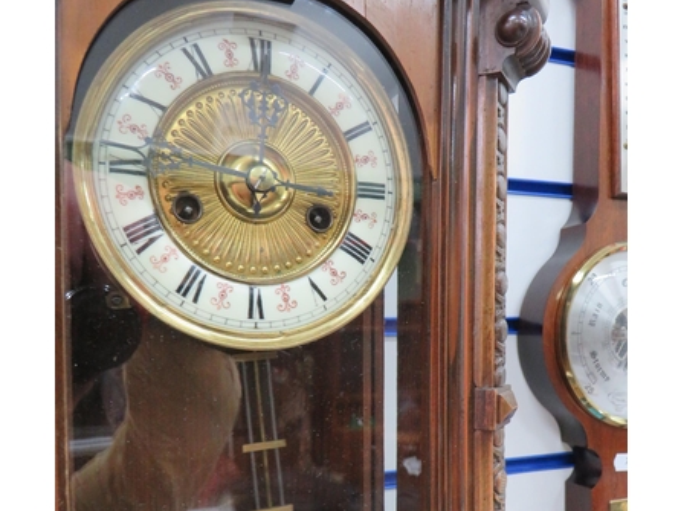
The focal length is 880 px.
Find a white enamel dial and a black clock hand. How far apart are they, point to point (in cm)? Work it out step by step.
White enamel dial: at (242, 176), depth ≈ 47.0 cm
Black clock hand: at (185, 159), depth ≈ 46.0 cm
Difference in the image plane ≈ 2.9 cm
Depth difference = 47.0 − 46.0 = 1.0 cm
Total distance = √(difference in the image plane² + depth difference²) = √(2.9² + 1.0²) = 3.1 cm
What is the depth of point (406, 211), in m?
0.498
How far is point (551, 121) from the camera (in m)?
0.695
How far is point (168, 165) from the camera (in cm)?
45.7
